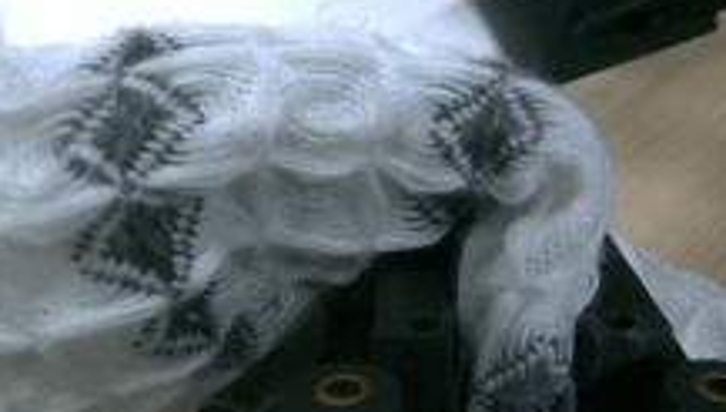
How much distance separates the camera from the white cloth @ column 225, row 206? Report lengths in cm. Answer in JSON. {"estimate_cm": 7.9}
How far into the scene is the surface at column 570, row 363, counting from the camera? Report lengths in cm. Answer in JSON. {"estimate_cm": 7.7}
What distance is the surface at column 483, row 279 from the camera at? Report lengths in cm. Answer in JSON. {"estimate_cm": 8.0}
For this image, determine the depth of the surface at column 8, row 179. Report lengths in cm. Answer in JSON. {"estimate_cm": 7.4}
If I'm looking through this camera, how far away is the surface at column 142, row 155? Report lengths in cm. Answer in JSON. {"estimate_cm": 7.6}
i need the depth for the surface at column 168, row 88
Report lengths in cm. Answer in JSON. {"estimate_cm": 7.7}
The surface at column 55, row 226 — depth? Report lengths in cm. Answer in JSON. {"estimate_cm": 7.4}
Distance of the surface at column 71, row 242 from the lens? Report lengths in cm. Answer in JSON. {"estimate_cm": 7.5}
